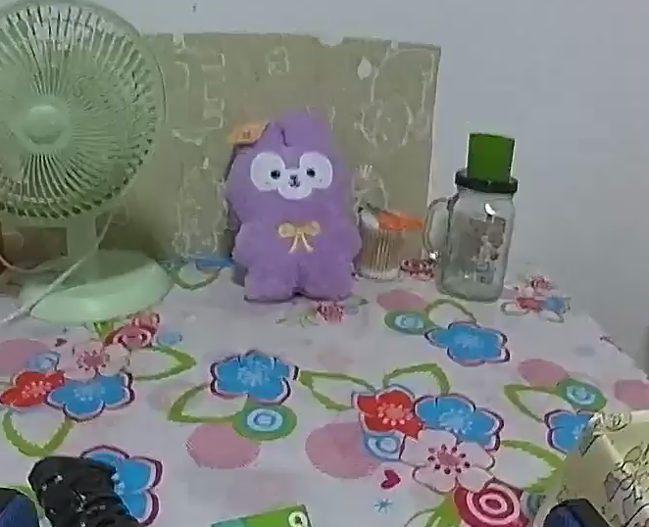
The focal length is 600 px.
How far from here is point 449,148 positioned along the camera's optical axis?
778 millimetres

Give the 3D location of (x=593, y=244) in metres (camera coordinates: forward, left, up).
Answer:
(0.855, -0.409, 0.036)

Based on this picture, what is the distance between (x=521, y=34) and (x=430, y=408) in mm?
526

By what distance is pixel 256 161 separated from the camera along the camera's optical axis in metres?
0.677

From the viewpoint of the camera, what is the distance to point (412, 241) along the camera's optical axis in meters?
0.809

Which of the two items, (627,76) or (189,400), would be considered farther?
(627,76)

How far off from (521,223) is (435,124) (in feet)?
0.629

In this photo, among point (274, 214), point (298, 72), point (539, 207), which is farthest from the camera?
point (539, 207)

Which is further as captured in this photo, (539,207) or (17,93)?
(539,207)

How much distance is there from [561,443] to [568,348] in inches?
6.87

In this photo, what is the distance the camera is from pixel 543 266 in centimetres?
85.7

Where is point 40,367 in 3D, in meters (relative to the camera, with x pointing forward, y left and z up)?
(0.498, 0.257, -0.091)

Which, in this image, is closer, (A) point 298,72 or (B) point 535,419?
(B) point 535,419

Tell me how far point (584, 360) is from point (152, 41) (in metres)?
0.607

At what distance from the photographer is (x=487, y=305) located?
68.4 centimetres

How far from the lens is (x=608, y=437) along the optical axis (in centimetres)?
30.4

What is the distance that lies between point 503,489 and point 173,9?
0.623m

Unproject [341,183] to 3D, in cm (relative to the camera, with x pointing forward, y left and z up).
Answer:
(69.2, -2.0, 9.2)

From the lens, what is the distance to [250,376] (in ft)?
1.684

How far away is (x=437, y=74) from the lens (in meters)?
0.743

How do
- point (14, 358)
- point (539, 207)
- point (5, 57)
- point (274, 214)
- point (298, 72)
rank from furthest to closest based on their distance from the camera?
point (539, 207) → point (298, 72) → point (274, 214) → point (14, 358) → point (5, 57)

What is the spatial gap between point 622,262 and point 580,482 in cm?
67.7

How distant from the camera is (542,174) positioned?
2.646 feet
